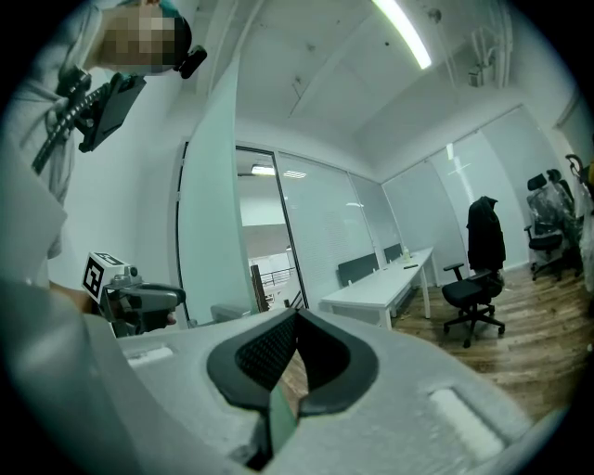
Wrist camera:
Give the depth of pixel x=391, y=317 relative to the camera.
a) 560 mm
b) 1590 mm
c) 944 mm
b
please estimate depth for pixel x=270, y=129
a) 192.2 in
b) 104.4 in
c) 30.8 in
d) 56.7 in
d
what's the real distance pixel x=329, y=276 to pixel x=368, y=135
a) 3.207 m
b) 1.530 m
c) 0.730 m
a
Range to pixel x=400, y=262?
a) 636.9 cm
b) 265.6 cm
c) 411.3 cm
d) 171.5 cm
d
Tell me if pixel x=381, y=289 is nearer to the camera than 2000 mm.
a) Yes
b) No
a
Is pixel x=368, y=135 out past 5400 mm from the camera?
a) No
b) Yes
a
